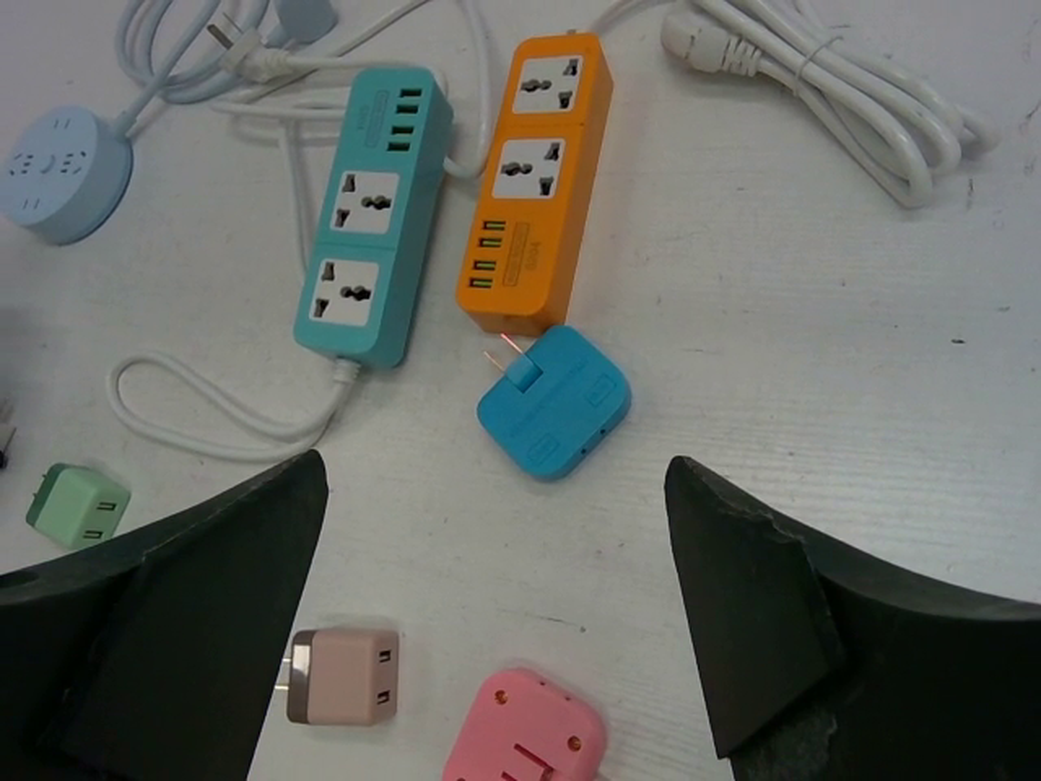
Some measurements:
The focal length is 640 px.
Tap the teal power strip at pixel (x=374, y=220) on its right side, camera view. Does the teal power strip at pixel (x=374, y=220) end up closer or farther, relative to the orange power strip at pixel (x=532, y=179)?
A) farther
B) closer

A

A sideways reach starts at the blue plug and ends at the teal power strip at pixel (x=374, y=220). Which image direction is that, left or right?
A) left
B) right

A

